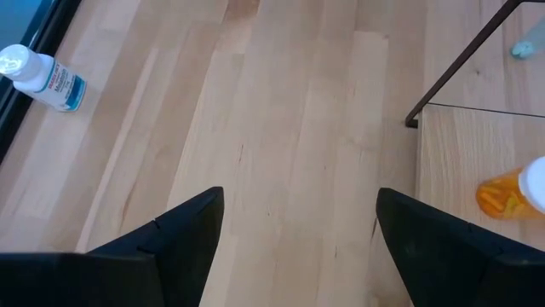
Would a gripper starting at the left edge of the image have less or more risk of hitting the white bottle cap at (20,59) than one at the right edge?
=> more
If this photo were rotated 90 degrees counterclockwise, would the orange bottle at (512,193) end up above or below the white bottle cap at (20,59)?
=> above
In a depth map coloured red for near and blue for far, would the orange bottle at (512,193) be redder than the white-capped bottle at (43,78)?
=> yes
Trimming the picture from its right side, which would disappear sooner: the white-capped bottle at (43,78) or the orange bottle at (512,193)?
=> the orange bottle
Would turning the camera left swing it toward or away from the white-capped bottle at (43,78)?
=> toward
